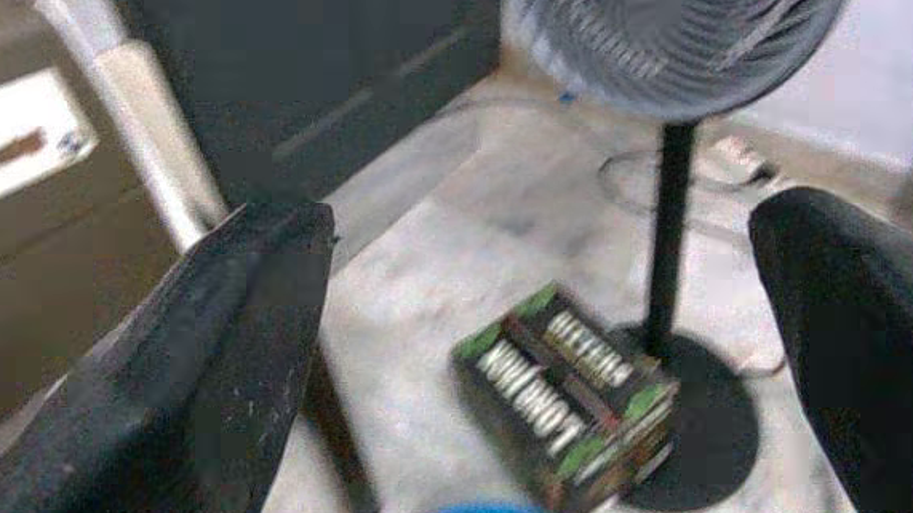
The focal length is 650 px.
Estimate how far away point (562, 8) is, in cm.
52.8
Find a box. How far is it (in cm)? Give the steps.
Location: (570, 398)
Edge pixels: (521, 303), (636, 485)
Span in pixels = √((636 - 521)² + (485 - 303)²) = 215 px
Actual span ≈ 25.9 cm
Depth = focal length · actual span / span in pixels = 650 · 25.9 / 215 = 78.3 cm
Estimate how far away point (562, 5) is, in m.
0.527
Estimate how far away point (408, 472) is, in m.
0.848
